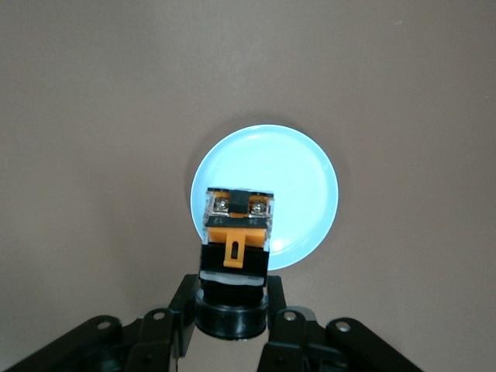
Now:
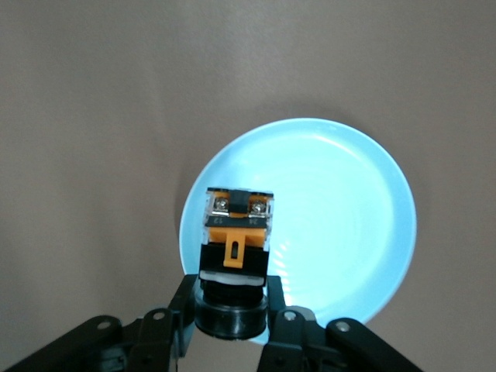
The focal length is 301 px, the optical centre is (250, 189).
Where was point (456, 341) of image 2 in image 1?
[381, 258]
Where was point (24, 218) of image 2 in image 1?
[90, 208]
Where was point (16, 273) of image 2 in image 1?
[89, 244]
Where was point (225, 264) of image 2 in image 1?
moved
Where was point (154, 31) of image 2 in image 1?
[158, 82]
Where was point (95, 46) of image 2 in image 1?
[123, 96]
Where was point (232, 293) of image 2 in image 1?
moved
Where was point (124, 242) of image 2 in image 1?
[154, 216]
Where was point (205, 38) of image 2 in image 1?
[190, 82]
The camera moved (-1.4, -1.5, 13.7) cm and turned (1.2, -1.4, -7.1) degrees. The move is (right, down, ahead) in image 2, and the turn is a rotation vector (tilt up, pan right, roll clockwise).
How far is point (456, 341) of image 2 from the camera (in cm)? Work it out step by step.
Same point in image 1: (381, 258)
Lens distortion: small
With the camera's turn undone = (381, 258) rotated by (-1.2, 1.4, 7.1) degrees = (380, 282)
Disparity in x = 380 - 456 = -76 px
Pixels from centre = 380 - 250 = 130 px
Depth = (focal length * move right - pixels from centre * move ahead) / disparity = (301 * (-1.4) - 130 * 13.7) / (-76) = (-421.4 - 1781) / (-76) = -2202.4 / (-76) = 29.0 cm
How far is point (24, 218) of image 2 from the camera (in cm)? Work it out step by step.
Same point in image 1: (90, 208)
Lens distortion: small
With the camera's turn undone = (90, 208) rotated by (-1.2, 1.4, 7.1) degrees = (98, 195)
Disparity in x = 98 - 24 = 74 px
Pixels from centre = 98 - 250 = -152 px
Depth = (focal length * move right - pixels from centre * move ahead) / disparity = (301 * (-1.4) - (-152) * 13.7) / 74 = (-421.4 - (-2082.4)) / 74 = 1661 / 74 = 22.4 cm
